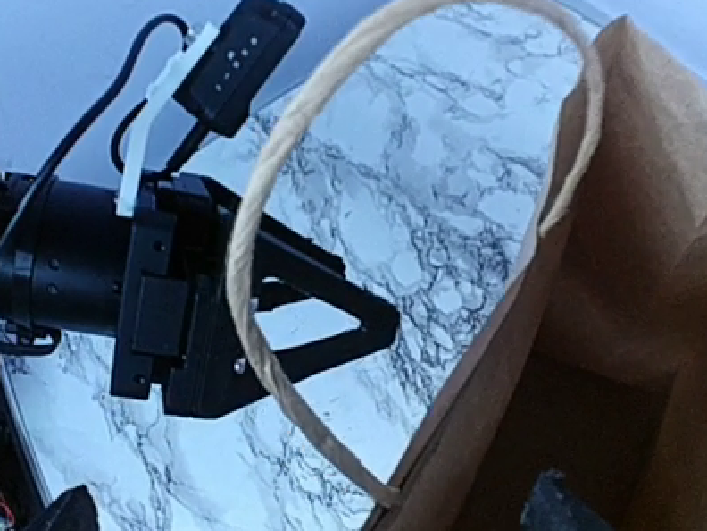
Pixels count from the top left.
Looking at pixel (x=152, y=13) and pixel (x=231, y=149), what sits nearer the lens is pixel (x=152, y=13).
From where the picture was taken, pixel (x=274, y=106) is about 0.629 m away.
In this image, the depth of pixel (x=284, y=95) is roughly 0.638 m.
